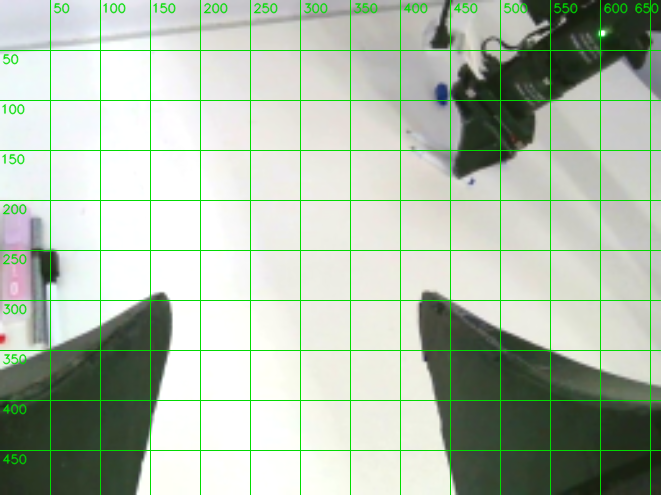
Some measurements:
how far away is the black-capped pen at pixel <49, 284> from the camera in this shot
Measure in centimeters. 38.7 cm
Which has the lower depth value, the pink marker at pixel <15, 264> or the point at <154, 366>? the point at <154, 366>
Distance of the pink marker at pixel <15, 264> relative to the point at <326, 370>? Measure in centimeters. 30.0 cm
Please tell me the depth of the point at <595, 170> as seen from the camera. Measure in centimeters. 62.7 cm
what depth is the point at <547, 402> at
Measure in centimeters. 7.5 cm
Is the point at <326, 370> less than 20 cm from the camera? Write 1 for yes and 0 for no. 0
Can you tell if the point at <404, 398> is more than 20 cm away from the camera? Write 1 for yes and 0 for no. 1
